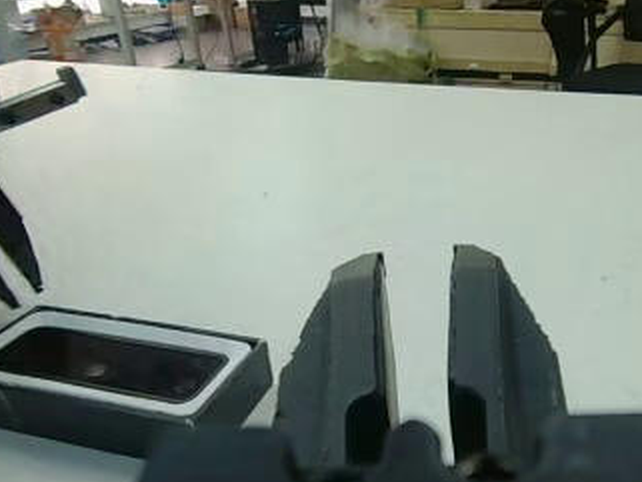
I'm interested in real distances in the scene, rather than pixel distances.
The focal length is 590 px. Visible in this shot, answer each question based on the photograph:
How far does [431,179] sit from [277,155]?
0.138 metres

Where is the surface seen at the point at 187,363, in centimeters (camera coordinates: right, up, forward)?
(-4.8, -4.4, 22.3)

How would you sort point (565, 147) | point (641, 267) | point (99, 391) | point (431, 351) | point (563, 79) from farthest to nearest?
point (563, 79) > point (565, 147) > point (641, 267) > point (431, 351) > point (99, 391)

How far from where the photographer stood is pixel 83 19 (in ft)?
12.968

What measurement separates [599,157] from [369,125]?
8.70 inches

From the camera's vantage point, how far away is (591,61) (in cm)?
215.6

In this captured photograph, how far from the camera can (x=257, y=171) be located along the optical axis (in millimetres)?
475

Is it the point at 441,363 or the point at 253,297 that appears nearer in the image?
the point at 441,363

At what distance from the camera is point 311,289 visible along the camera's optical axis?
303 mm

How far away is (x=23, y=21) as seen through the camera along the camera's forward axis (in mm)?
3848

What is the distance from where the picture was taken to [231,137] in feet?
1.864

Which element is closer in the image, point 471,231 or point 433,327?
point 433,327

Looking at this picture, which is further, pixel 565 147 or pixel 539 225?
pixel 565 147

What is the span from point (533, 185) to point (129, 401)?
0.988ft

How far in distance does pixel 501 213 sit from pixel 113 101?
0.517 m

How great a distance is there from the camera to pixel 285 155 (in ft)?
1.653

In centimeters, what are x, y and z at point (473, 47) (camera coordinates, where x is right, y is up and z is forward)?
(66.7, 85.4, 260.8)

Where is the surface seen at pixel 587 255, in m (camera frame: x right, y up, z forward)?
(0.143, -0.007, 0.303)

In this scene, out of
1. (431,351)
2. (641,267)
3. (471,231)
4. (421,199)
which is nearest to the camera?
(431,351)

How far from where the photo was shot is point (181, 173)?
0.483 metres

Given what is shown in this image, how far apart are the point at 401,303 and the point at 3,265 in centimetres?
22.1

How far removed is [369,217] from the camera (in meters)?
0.377

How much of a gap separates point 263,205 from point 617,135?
1.019ft
